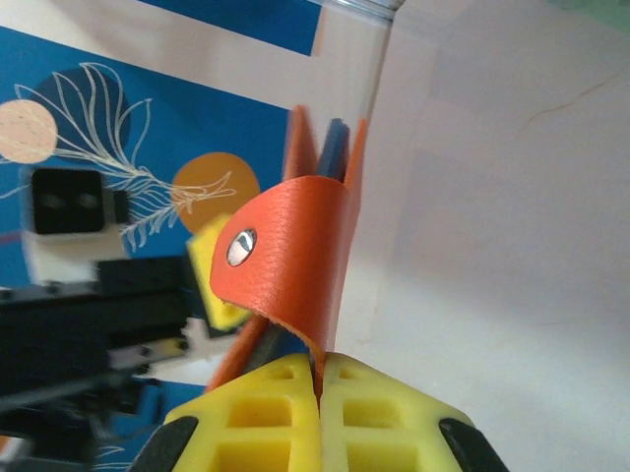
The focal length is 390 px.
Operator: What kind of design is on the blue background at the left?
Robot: It has pale, branching plant-like lines and solid circles.
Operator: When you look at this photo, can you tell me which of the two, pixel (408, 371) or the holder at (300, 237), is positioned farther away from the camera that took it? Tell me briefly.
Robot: Pixel (408, 371) is the more distant one.
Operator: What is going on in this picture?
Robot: Yellow gripper fingers are at an orange leather-like item with a metal snap, while another dark robotic gripper with a yellow tip is beside it, above a white surface and a blue patterned one.
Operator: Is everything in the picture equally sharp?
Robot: No, some parts are blurry
